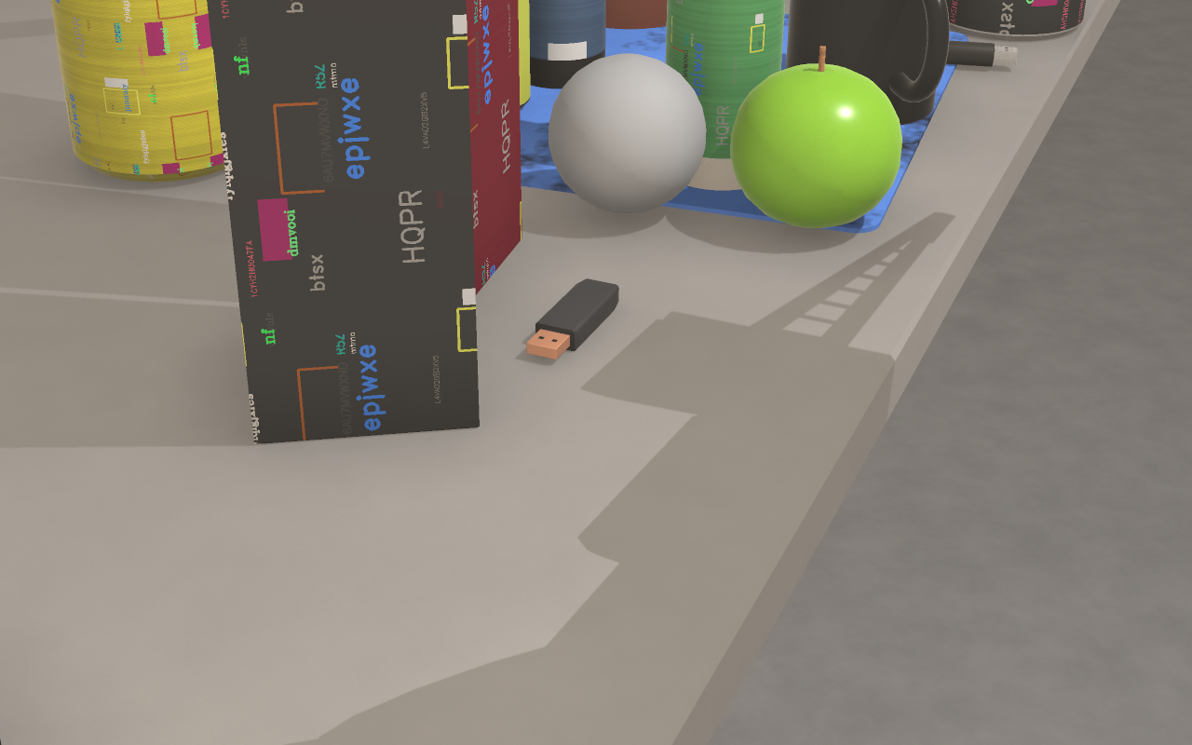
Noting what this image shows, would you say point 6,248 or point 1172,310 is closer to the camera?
point 6,248

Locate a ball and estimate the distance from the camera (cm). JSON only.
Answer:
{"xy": [627, 133], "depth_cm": 69.3}

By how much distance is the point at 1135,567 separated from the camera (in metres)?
1.78

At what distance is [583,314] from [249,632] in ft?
0.66

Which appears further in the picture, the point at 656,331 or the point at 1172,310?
the point at 1172,310

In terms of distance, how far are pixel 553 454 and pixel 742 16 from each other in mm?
244

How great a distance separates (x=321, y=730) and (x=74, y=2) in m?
0.40

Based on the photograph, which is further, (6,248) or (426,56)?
(6,248)

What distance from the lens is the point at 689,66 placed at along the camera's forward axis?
2.416ft

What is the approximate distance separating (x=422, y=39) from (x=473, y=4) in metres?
0.11

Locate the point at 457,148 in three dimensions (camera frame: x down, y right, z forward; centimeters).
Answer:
(-7.0, -4.3, 53.4)

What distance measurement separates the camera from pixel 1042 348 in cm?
219.3

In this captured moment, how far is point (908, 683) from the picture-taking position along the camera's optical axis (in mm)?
1614

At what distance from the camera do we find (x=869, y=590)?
1740 millimetres

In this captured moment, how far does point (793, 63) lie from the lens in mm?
836

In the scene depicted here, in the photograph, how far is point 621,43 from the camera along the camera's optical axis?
0.93m

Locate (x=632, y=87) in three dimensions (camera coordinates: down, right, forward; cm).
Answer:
(-11.6, 1.5, 69.6)

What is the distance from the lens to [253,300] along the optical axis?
1.797ft

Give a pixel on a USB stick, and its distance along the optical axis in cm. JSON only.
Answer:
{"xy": [574, 318], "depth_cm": 63.5}
